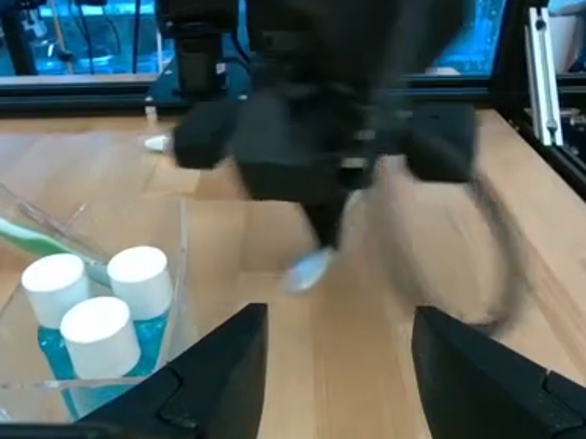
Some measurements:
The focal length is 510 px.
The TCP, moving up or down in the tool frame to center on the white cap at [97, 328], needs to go 3.0 centimetres down.
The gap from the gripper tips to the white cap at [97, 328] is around 9.4 centimetres.
